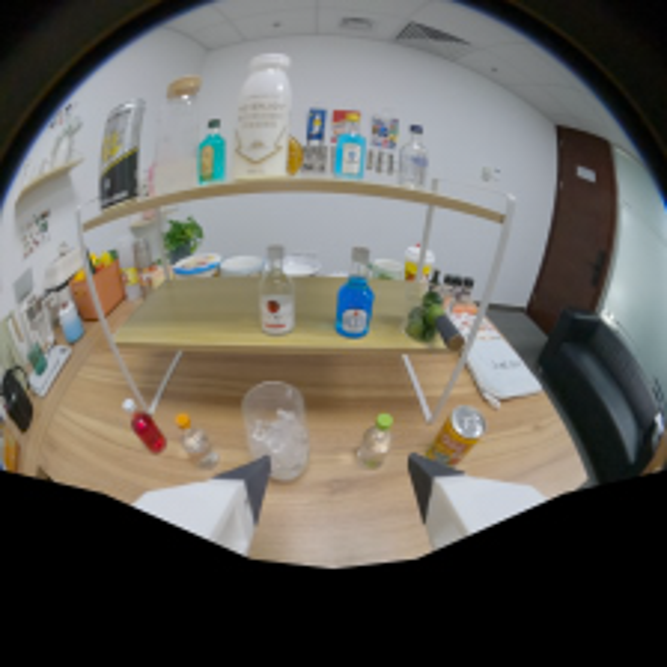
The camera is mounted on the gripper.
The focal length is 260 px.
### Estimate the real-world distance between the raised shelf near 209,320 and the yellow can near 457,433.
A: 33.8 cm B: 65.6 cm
A

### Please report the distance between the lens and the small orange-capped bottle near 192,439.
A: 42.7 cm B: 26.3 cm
B

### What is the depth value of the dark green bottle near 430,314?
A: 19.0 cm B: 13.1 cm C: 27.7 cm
C

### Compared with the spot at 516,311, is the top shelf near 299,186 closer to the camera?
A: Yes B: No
A

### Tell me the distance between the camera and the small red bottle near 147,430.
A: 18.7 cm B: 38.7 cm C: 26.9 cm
C

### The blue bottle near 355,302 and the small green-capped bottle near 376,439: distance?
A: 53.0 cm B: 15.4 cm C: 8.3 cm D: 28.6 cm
B

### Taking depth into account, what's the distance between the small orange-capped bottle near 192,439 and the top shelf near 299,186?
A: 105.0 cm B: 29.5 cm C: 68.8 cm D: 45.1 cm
B

